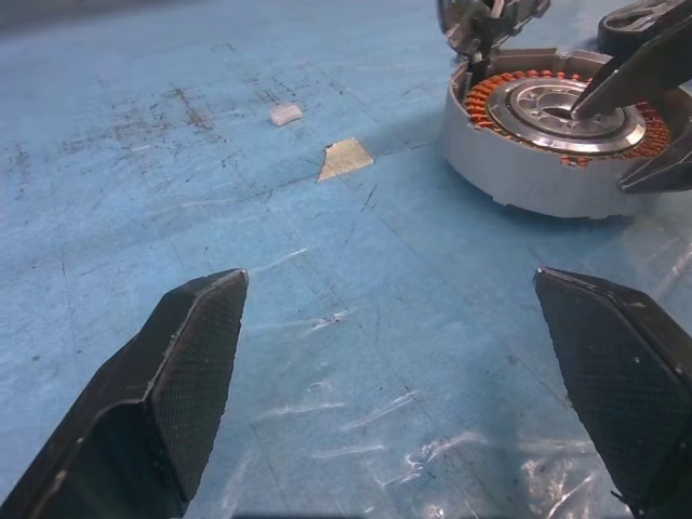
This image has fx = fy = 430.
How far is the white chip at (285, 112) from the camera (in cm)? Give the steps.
Real span ≈ 1.6 cm
Endpoints: (271, 119), (298, 107)
Span in pixels = sqrt((298 - 271)^2 + (119 - 107)^2) = 30 px
Distance = focal length * real span / span in pixels = 430 * 1.6 / 30 = 22.9 cm
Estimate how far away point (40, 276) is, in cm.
15.0
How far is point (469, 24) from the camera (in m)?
0.176
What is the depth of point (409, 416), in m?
0.112
